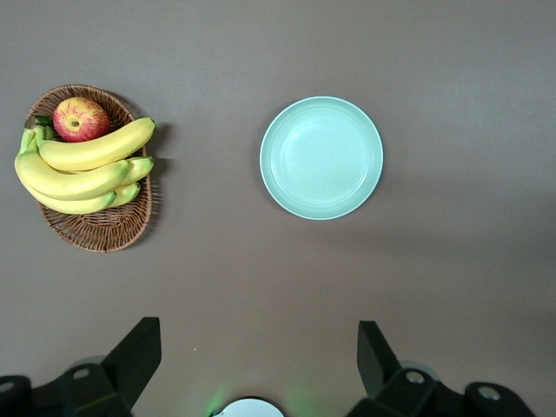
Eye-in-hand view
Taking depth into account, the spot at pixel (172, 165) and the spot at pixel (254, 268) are 23.6 cm apart.
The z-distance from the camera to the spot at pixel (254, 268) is 62.5 cm.
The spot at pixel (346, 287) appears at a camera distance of 62.8 cm.
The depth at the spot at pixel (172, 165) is 58.5 cm.
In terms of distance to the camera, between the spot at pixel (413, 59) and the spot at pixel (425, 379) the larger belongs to the spot at pixel (413, 59).
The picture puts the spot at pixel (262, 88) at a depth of 54.9 cm.
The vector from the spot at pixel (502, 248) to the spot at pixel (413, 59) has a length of 36.8 cm.
